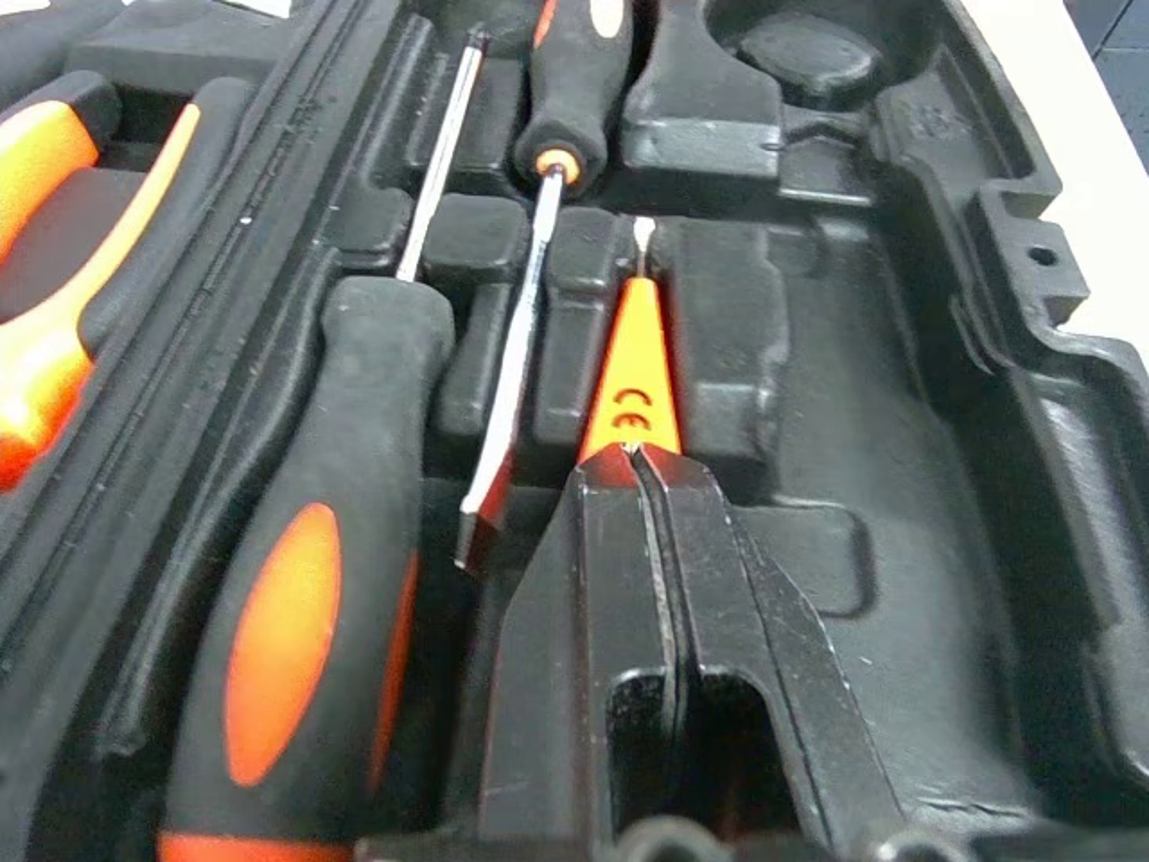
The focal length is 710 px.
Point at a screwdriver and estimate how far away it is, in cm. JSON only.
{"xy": [297, 677], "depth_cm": 8.1}
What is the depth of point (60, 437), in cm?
9.6
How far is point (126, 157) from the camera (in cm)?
15.5
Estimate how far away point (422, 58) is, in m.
0.166
